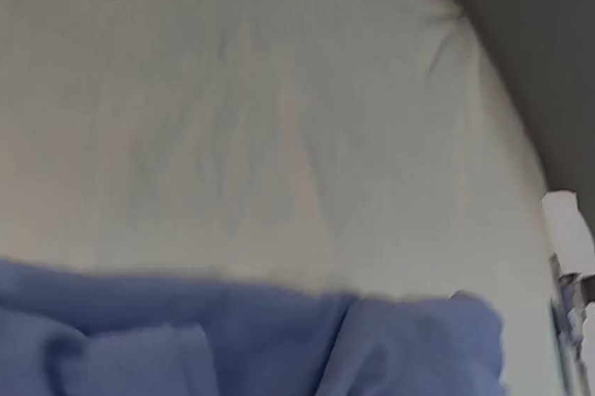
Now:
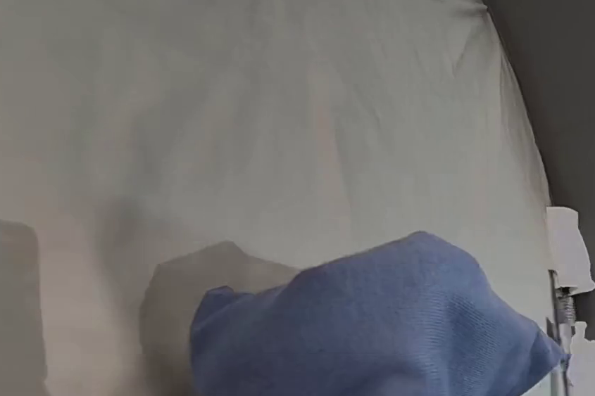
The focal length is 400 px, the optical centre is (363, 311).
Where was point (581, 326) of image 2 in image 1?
[592, 308]
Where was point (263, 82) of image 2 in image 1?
[239, 104]
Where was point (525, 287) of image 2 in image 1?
[524, 278]
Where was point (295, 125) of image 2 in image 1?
[270, 137]
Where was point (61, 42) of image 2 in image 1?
[68, 88]
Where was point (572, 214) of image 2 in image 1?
[570, 197]
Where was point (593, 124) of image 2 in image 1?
[579, 109]
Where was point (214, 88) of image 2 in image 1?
[196, 113]
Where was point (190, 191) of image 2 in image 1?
[183, 195]
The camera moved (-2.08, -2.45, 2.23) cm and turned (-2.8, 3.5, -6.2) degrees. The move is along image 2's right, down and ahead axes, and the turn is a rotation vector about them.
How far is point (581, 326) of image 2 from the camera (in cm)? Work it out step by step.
Match in image 1: (592, 308)
Lens distortion: too large to triangulate
Depth by eye ≈ 75.8 cm
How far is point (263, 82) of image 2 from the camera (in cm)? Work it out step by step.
Match in image 1: (239, 104)
Lens distortion: too large to triangulate
Depth by eye ≈ 16.7 cm
